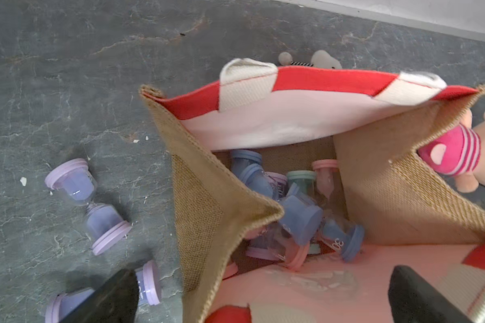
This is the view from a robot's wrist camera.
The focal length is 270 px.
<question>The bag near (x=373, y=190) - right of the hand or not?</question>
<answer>Yes</answer>
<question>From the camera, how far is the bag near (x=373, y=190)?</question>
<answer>26.8 cm</answer>
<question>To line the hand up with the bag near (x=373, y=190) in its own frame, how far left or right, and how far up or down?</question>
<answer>Right by 10.8 cm, down by 8.0 cm</answer>
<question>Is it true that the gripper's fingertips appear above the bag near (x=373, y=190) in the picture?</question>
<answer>No</answer>
